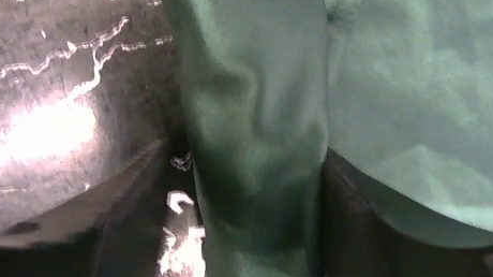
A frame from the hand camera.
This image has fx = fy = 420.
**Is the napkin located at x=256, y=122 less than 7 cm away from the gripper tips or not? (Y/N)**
Y

